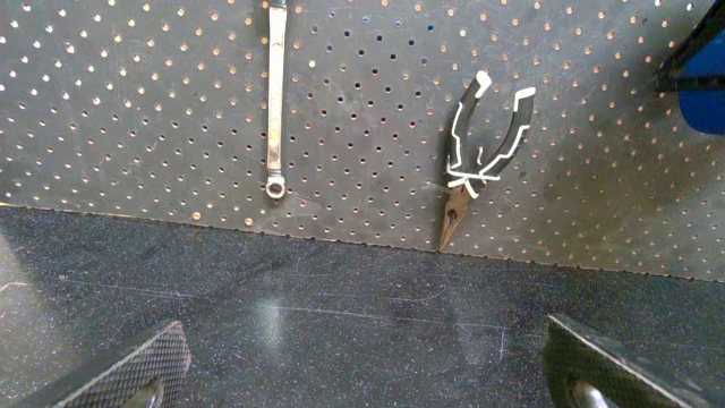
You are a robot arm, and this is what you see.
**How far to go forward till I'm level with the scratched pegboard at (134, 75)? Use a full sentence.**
The approach-axis offset between the TCP and the scratched pegboard is 0.245m.

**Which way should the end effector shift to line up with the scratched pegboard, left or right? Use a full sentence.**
To grasp the scratched pegboard, the jaws have to slide left.

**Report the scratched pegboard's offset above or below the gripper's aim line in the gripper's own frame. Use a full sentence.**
The up/down offset of the scratched pegboard from the tool axis, in the gripper's own frame, is 0.034m up.

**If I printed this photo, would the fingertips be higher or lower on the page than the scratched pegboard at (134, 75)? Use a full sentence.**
In the photo, the fingertips appear lower than the scratched pegboard at (134, 75).

